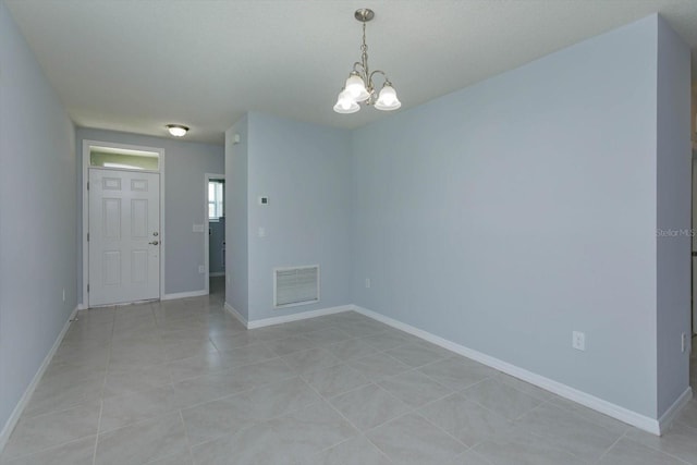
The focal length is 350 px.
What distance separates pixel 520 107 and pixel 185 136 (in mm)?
4513

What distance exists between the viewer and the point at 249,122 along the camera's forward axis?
3.98 metres

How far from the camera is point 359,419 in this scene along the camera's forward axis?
2.20 m

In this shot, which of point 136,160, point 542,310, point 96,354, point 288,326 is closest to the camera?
point 542,310

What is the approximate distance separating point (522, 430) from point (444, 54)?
255 cm

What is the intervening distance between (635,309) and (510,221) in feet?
3.25

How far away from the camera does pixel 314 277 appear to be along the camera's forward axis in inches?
178

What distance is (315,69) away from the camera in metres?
2.82

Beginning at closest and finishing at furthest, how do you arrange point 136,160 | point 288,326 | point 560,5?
point 560,5 < point 288,326 < point 136,160

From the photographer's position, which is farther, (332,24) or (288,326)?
(288,326)

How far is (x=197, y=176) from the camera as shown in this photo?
5.66 metres

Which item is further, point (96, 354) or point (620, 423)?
point (96, 354)

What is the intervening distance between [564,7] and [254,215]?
10.8 ft

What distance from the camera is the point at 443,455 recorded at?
186 centimetres

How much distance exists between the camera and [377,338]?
3.69m

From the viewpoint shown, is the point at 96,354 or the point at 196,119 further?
the point at 196,119

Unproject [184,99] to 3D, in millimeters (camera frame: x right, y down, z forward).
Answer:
(-1664, -1349, 3543)

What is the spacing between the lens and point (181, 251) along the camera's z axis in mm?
5539

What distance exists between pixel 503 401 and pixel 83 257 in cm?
536

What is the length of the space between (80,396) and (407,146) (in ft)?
11.7

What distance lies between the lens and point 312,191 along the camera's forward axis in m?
4.48

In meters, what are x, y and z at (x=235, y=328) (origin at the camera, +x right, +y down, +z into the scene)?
(-1.30, 1.10, 4.02)

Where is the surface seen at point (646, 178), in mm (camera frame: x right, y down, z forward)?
(1772, -324, 2076)
